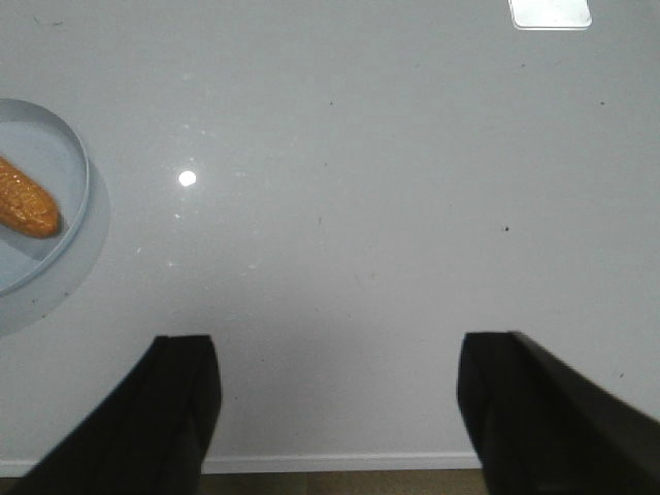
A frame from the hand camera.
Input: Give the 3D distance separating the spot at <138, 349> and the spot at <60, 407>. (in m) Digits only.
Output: 0.062
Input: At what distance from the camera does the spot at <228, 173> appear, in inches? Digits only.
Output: 16.9
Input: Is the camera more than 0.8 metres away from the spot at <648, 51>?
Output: No
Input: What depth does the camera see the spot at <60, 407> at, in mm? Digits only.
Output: 353
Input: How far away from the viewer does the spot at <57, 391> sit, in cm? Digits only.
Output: 35.7
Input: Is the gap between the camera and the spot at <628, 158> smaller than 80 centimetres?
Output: Yes
